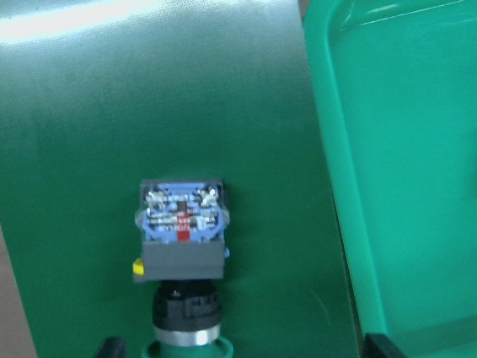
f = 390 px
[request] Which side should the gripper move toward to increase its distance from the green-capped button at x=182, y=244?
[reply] Right.
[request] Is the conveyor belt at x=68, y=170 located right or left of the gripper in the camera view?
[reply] Left.
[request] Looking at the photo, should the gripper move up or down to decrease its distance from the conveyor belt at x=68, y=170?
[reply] Up.
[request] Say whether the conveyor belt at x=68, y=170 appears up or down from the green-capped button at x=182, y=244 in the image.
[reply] Up.
